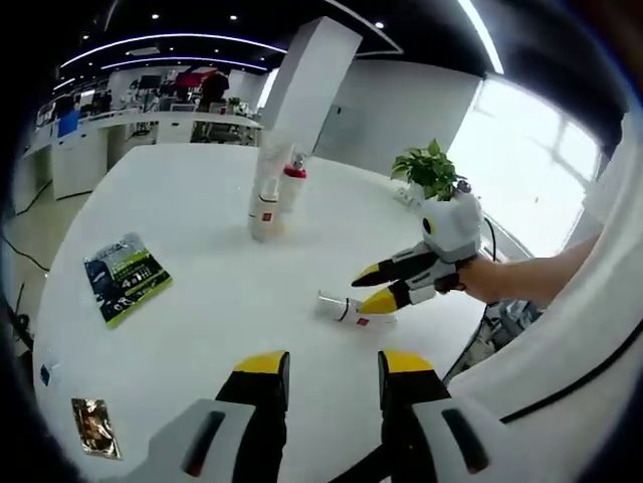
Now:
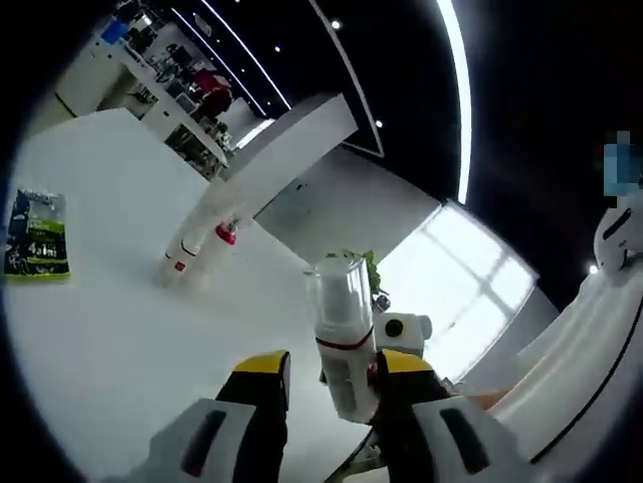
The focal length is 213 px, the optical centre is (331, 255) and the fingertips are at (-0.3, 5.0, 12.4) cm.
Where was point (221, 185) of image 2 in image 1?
[268, 135]
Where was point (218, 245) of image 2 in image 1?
[293, 184]
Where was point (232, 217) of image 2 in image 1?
[294, 156]
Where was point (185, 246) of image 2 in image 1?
[264, 197]
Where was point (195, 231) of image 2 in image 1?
[267, 181]
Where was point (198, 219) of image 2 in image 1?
[265, 171]
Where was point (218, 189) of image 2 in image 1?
[267, 139]
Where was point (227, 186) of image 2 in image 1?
[274, 134]
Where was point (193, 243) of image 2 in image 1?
[270, 191]
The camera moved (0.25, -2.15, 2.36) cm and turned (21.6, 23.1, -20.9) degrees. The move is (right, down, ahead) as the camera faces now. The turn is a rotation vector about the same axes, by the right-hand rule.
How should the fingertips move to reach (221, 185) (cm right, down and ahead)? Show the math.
In image 1: (268, 135)
Lens distortion: too large to triangulate
Depth ≈ 27.0 cm
Right of the camera ≈ -16.1 cm
Down from the camera ≈ -10.2 cm
Offset = (right, down, depth) - fingertips = (-16.1, -10.2, 27.0) - (-0.3, 5.0, 12.4) = (-15.8, -15.2, 14.6) cm
Would closing now pinch that exact spot? no
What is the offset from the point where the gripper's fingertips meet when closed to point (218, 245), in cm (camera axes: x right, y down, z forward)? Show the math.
In image 1: (293, 184)
Lens distortion: too large to triangulate
Depth ≈ 30.8 cm
Right of the camera ≈ -18.2 cm
Down from the camera ≈ -1.6 cm
Offset = (right, down, depth) - fingertips = (-18.2, -1.6, 30.8) - (-0.3, 5.0, 12.4) = (-17.9, -6.6, 18.4) cm
Would closing now pinch that exact spot? no
